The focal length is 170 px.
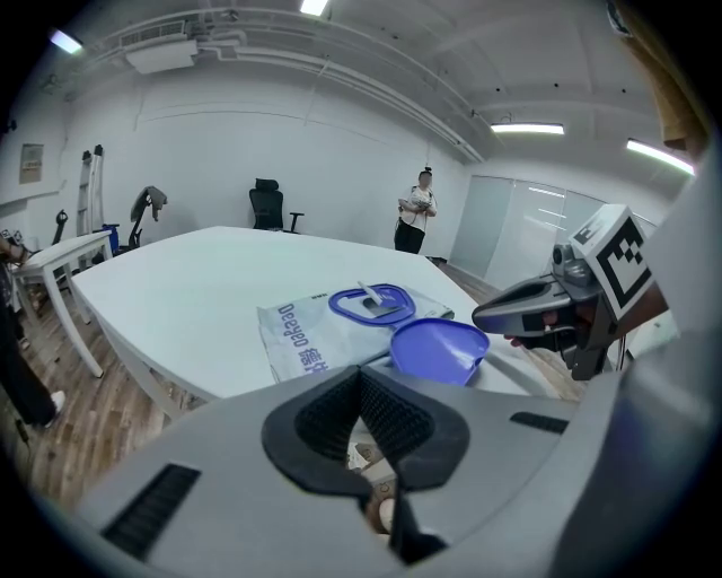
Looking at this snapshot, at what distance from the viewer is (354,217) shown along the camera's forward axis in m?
2.91

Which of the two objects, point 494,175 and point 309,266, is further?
point 494,175

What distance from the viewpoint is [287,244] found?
0.48 metres

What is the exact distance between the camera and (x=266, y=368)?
0.391ft

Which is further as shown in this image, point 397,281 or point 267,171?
point 267,171

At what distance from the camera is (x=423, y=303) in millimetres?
205

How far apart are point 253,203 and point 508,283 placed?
481.3 cm

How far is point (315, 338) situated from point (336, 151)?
302.1cm

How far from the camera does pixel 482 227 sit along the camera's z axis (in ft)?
11.25

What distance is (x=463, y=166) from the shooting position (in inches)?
136.43

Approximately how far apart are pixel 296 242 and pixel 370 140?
117.72 inches

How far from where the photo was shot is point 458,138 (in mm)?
2444

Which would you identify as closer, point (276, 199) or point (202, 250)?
point (202, 250)

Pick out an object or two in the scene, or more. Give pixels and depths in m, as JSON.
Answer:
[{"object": "pack", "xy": [305, 334], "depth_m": 0.140}, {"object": "lid", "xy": [439, 348], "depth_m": 0.144}]

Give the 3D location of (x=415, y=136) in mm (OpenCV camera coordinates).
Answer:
(1110, -2954, 2643)

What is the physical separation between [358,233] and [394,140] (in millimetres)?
1889

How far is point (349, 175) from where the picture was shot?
8.263 ft

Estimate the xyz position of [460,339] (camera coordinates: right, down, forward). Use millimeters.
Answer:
(99, 53, 148)
